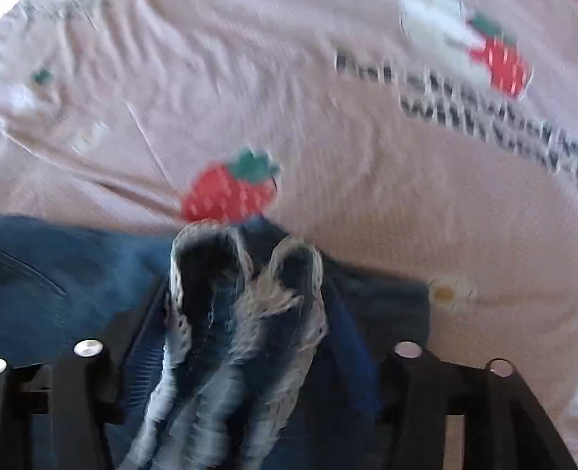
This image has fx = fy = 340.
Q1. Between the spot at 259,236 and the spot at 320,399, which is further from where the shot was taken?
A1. The spot at 259,236

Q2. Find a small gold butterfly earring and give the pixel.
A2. Not in frame

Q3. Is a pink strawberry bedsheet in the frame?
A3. Yes

